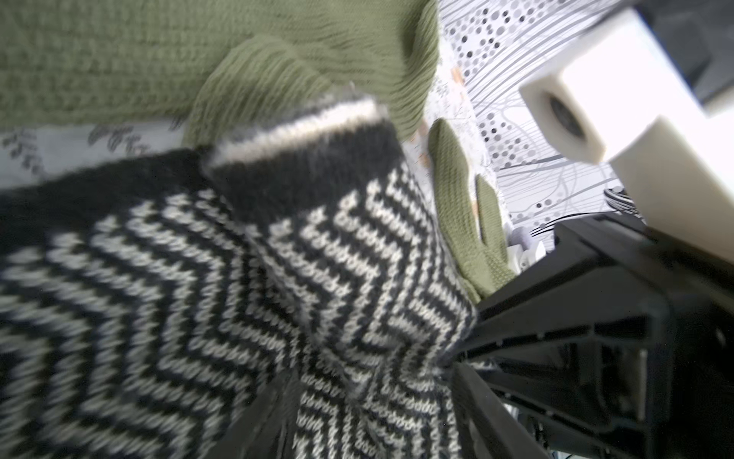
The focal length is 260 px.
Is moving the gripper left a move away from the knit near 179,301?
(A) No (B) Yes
A

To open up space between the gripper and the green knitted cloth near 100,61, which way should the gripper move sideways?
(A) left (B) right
B

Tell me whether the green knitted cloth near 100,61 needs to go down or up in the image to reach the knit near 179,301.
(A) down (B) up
A

